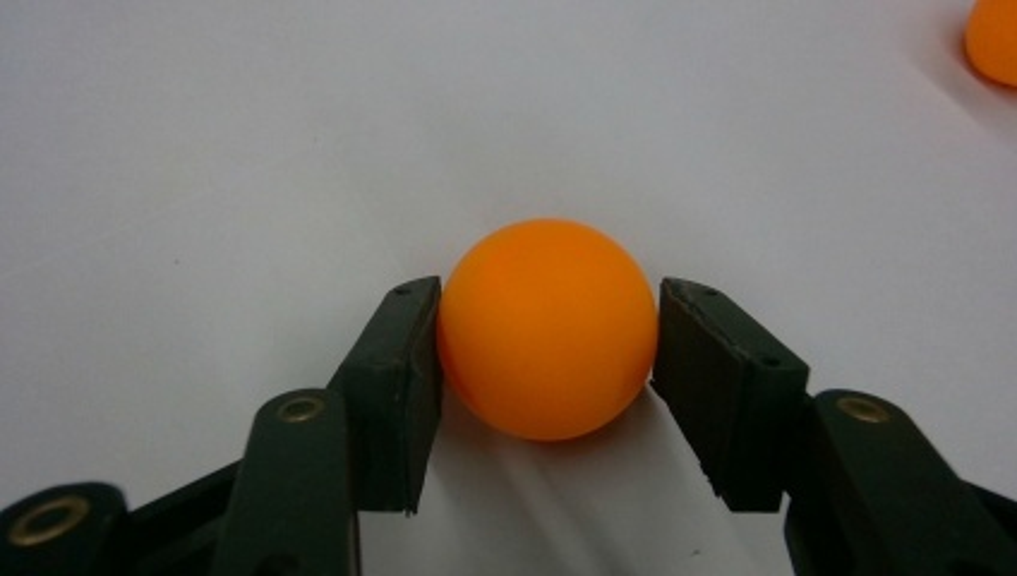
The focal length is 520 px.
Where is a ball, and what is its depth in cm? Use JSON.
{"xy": [548, 327], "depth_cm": 8.0}
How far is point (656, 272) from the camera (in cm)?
12.6
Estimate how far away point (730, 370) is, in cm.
7.1
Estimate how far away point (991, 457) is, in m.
0.118
